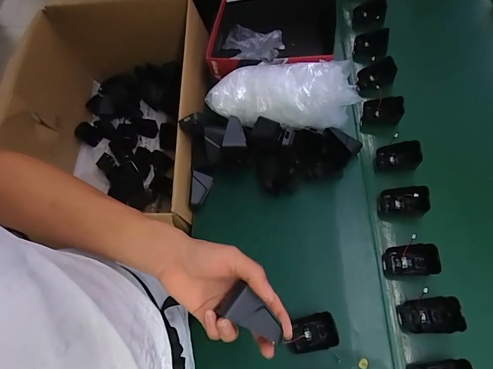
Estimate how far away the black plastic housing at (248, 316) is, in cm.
31.9
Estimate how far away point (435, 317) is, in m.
0.427
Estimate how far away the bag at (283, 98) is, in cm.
58.0
